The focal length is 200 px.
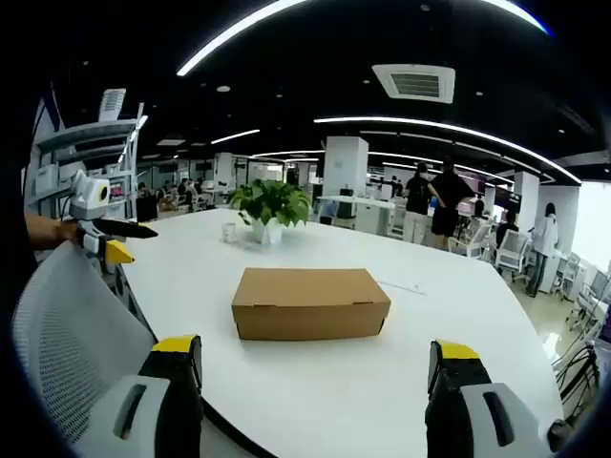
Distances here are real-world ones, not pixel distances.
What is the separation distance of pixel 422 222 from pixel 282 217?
99.25 inches

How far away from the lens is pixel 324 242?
1009 mm

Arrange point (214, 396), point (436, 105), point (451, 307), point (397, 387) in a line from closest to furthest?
point (214, 396) < point (397, 387) < point (451, 307) < point (436, 105)

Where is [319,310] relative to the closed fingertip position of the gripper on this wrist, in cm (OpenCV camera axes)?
(-0.1, 5.8, 21.6)

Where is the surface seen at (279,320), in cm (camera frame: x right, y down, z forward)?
(-6.2, 13.2, 34.1)

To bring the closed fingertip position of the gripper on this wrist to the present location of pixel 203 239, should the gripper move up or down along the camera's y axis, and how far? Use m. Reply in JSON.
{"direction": "up", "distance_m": 0.094}

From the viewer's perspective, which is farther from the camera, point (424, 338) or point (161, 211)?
point (161, 211)

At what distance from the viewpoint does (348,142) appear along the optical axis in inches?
202.22

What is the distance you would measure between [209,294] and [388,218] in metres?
3.34

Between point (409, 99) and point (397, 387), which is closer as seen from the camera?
point (397, 387)

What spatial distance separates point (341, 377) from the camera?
0.933 feet

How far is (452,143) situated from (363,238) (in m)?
5.28

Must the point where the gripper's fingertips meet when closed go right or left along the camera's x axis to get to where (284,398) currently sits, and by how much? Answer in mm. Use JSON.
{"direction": "left", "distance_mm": 54}

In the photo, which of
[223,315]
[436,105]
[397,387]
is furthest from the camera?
[436,105]

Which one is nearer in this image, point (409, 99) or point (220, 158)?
point (409, 99)

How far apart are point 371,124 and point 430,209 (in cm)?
297.3

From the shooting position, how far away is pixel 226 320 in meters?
0.40

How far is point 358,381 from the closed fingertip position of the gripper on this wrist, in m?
0.23

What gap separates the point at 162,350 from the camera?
0.07 meters

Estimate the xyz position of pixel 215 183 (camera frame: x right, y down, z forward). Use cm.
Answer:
(-302.6, -193.1, 547.1)

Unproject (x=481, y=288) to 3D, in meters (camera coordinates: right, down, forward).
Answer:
(0.657, 0.166, 0.575)

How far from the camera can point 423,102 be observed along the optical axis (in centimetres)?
245.7

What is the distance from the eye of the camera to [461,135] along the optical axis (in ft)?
11.18

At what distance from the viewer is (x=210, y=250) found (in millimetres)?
797

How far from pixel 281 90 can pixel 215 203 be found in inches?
152.73

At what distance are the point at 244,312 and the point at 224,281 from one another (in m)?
0.27

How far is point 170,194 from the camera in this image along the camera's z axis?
16.499 ft
